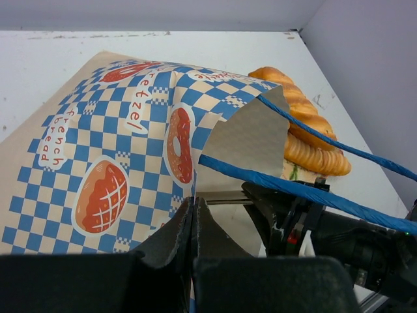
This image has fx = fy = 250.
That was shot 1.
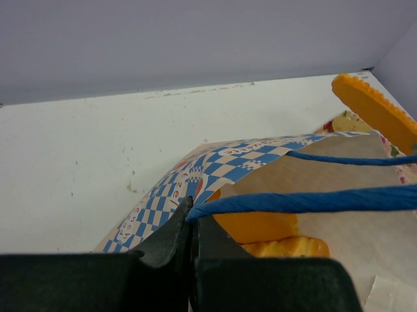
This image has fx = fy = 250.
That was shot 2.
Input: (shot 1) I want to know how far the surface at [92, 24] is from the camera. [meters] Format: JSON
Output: {"estimate_m": 0.544}
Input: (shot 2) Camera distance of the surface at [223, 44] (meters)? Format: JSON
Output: {"estimate_m": 0.587}
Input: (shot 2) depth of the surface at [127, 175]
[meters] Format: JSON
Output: {"estimate_m": 0.466}
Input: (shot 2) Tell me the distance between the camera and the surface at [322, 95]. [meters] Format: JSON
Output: {"estimate_m": 0.708}
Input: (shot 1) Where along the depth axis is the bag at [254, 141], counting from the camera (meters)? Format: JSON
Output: {"estimate_m": 0.247}
